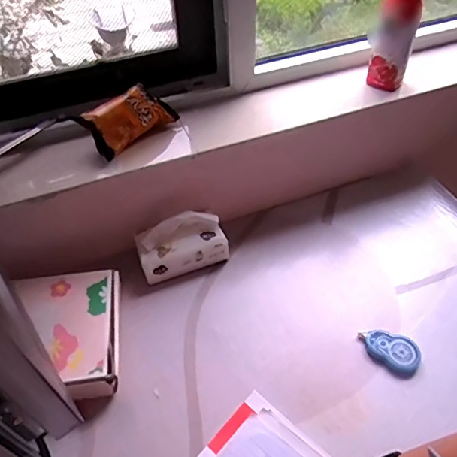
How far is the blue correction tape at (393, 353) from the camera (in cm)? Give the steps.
Endpoints: (359, 332), (416, 371)
True size ≈ 10.8 cm
Size in the image = √((416 - 359)² + (371 - 332)²) = 69 px
Focal length ≈ 440 px
Depth = focal length × true size / size in the image = 440 × 10.8 / 69 = 68.9 cm
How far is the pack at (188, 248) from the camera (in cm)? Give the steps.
Endpoints: (139, 260), (224, 232)
True size ≈ 16.1 cm
Size in the image = √((224 - 139)² + (260 - 232)²) = 89 px
Depth = focal length × true size / size in the image = 440 × 16.1 / 89 = 79.6 cm
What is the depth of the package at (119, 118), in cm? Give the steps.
Endpoints: (95, 146), (167, 104)
True size ≈ 13.8 cm
Size in the image = √((167 - 95)² + (146 - 104)²) = 83 px
Depth = focal length × true size / size in the image = 440 × 13.8 / 83 = 73.2 cm
